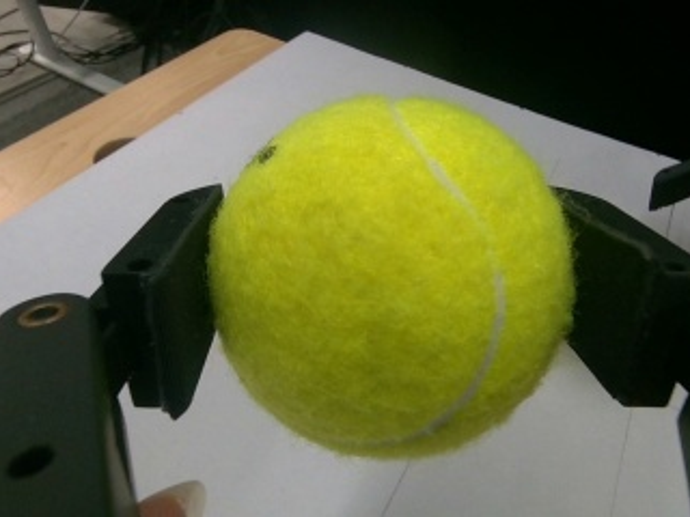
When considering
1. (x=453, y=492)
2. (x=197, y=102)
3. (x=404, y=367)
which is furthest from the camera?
(x=197, y=102)

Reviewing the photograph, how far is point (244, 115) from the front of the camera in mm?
412

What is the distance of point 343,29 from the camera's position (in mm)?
1286

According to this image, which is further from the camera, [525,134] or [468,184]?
[525,134]

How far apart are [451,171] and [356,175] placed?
0.014m

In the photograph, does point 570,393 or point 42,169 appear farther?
point 42,169

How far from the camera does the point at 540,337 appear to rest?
0.242 feet

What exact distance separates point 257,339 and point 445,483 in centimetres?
18.4

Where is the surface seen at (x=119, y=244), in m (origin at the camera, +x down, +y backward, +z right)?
(-0.009, -0.307, -0.147)

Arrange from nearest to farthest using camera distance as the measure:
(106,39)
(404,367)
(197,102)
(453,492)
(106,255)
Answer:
(404,367) < (453,492) < (106,255) < (197,102) < (106,39)

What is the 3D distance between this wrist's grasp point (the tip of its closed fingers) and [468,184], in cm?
4.0

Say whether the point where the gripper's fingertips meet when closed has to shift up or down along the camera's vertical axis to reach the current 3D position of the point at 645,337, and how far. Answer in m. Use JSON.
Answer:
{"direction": "down", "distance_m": 0.017}

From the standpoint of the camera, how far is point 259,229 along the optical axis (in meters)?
0.075

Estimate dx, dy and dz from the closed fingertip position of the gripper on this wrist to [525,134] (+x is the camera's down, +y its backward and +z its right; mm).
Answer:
(-108, -313, 157)

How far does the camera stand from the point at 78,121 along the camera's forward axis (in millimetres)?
427

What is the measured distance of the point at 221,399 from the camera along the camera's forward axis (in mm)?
243

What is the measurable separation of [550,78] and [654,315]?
1073 mm

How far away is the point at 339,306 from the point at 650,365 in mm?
53

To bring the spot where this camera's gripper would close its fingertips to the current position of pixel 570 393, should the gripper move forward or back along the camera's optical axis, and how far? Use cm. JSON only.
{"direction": "forward", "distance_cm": 15.0}

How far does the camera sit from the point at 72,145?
0.404 metres

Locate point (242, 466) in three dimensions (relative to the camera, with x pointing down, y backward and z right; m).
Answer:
(0.099, -0.222, -0.049)

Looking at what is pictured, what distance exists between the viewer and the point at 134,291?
0.072m

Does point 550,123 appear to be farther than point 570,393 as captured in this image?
Yes

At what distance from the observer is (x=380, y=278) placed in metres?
0.067

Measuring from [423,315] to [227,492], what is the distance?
0.190 meters

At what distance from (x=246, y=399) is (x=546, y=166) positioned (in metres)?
0.305

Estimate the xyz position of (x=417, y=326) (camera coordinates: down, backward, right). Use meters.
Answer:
(0.010, -0.067, 0.010)
